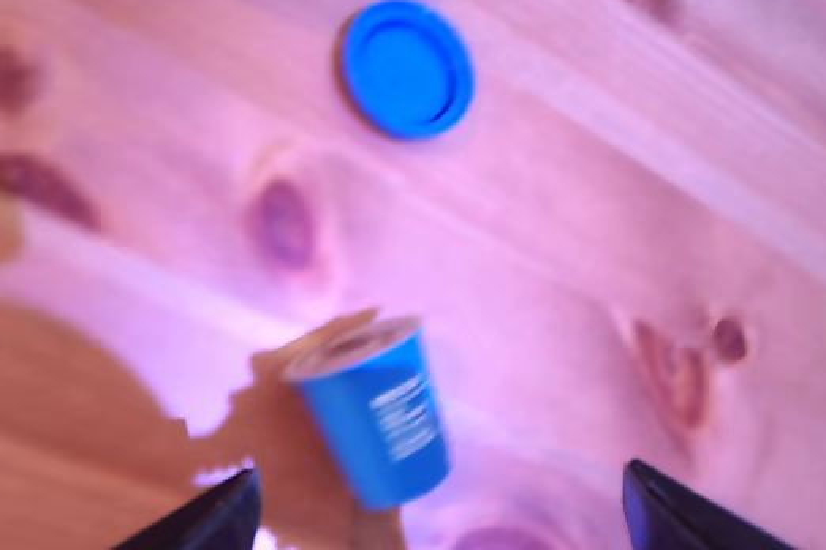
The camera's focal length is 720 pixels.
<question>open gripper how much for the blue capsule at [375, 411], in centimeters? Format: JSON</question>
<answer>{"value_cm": 2.6}</answer>
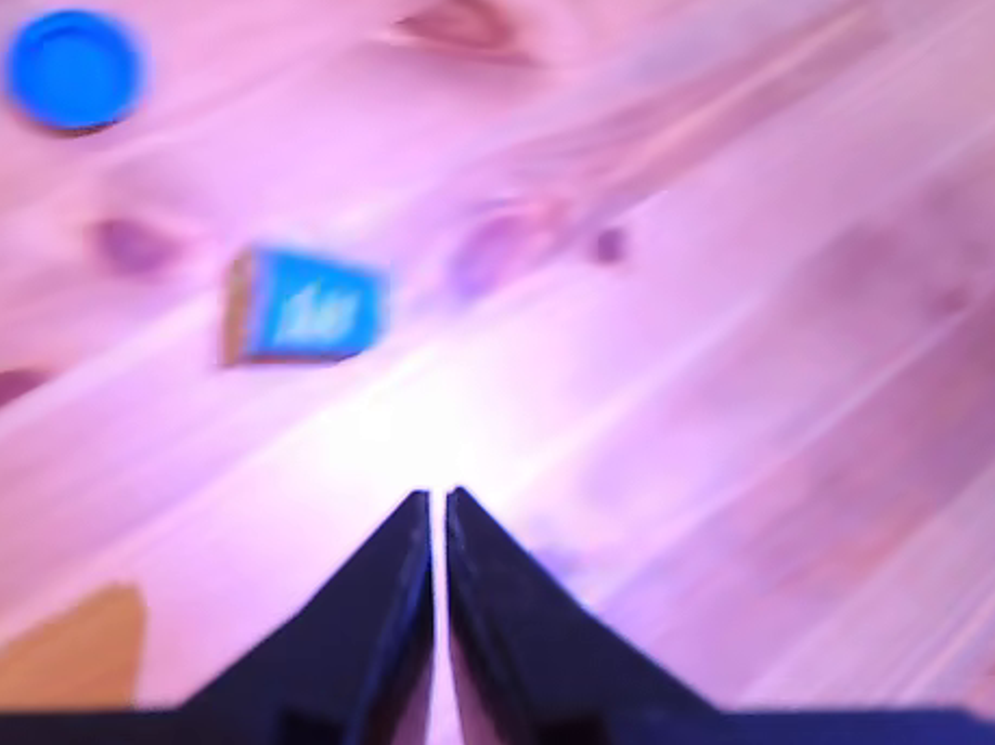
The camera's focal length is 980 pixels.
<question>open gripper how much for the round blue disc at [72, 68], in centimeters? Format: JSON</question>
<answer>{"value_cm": 3.8}</answer>
